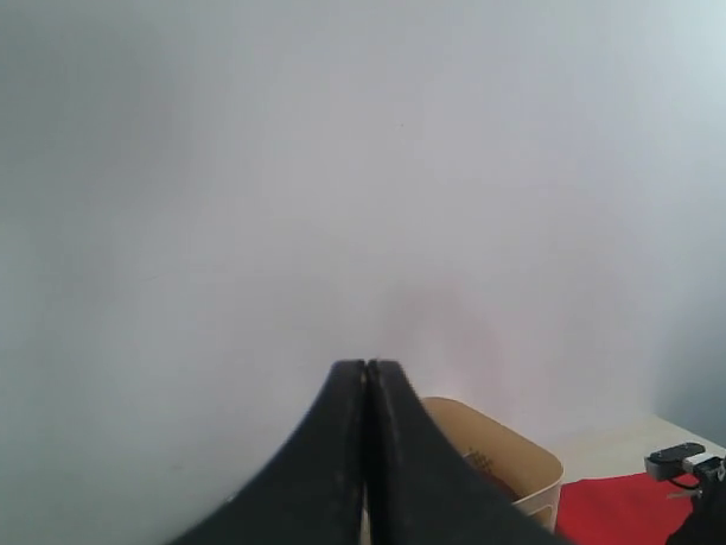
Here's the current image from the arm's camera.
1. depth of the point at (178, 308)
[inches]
About 25.7 inches from the camera.
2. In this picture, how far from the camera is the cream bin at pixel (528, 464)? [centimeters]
It's about 73.7 centimeters away.
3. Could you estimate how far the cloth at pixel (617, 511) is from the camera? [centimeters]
Around 82.0 centimeters.
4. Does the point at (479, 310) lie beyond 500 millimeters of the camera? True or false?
True.
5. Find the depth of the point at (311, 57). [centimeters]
It's 65.2 centimeters away.
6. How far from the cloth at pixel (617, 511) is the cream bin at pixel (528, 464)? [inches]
I'd say 7.4 inches.
